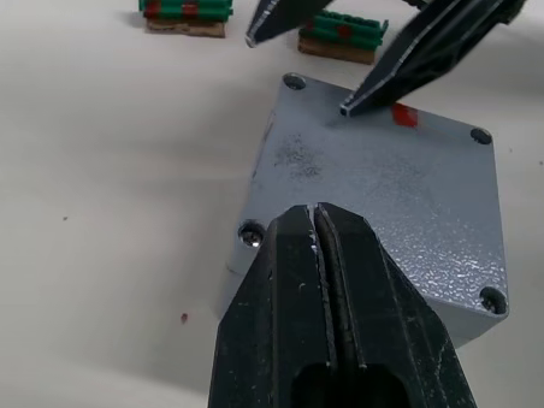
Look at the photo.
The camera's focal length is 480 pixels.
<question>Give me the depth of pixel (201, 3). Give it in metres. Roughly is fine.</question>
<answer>0.22 m.</answer>
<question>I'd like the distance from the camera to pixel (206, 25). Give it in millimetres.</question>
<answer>233 mm.</answer>
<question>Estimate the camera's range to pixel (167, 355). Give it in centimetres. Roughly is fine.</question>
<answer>15 cm.</answer>
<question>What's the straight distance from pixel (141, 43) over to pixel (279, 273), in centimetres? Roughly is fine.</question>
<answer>20 cm.</answer>
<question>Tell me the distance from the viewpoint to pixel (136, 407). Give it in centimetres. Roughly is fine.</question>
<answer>14 cm.</answer>
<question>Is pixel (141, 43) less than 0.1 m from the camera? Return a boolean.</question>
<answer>False</answer>
